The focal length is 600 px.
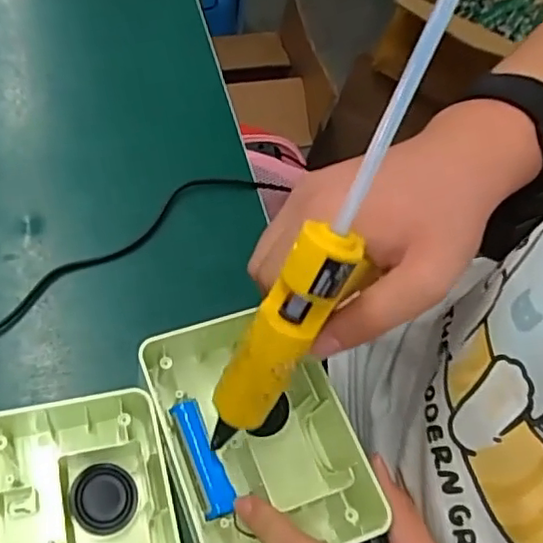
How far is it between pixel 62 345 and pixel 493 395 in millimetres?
259

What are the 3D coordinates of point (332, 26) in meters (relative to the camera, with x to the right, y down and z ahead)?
(0.175, -0.755, 1.892)

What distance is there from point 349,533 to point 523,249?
0.179 m

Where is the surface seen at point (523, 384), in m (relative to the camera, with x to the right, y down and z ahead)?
(0.121, 0.055, 0.326)

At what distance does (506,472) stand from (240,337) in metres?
0.171

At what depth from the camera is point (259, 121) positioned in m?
1.137

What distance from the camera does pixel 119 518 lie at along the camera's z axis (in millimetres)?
341

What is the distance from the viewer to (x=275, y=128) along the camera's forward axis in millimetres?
1152

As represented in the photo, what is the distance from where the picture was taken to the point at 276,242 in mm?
337

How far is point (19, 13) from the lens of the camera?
53.1 cm

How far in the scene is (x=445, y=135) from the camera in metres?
0.341

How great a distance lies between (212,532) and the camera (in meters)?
0.358

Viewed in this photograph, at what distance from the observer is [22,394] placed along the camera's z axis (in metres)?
0.369

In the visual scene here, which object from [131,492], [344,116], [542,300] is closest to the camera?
[542,300]

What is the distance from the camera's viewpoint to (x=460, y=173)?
33.8 centimetres

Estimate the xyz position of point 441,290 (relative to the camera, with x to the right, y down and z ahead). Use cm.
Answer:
(8.1, 0.9, 31.8)

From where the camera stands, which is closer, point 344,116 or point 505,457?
point 505,457

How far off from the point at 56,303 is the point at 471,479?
0.275 meters

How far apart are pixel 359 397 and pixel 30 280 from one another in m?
0.266

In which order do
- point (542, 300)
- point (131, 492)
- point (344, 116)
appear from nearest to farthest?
point (542, 300), point (131, 492), point (344, 116)

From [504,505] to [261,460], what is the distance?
0.132 meters

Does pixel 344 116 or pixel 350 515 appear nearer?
pixel 350 515

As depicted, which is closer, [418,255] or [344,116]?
[418,255]
